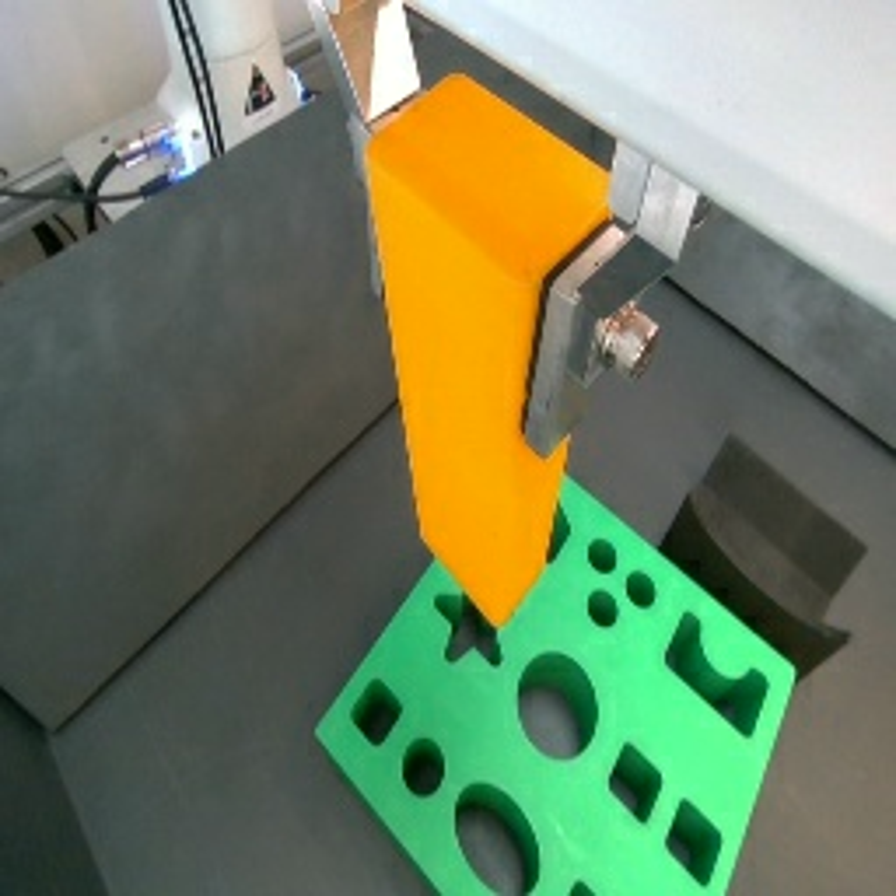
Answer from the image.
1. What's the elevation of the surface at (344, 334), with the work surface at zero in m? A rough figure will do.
approximately 0.05m
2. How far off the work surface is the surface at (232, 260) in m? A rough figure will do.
approximately 0.12m
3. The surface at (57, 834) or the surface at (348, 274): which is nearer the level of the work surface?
the surface at (57, 834)
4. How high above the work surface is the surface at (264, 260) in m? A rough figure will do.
approximately 0.11m
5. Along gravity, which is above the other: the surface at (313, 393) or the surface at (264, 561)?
the surface at (313, 393)
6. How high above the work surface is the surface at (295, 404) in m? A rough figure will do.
approximately 0.04m
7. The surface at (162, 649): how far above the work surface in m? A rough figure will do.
approximately 0.00m
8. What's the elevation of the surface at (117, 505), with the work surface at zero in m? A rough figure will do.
approximately 0.06m
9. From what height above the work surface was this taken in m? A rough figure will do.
approximately 0.41m
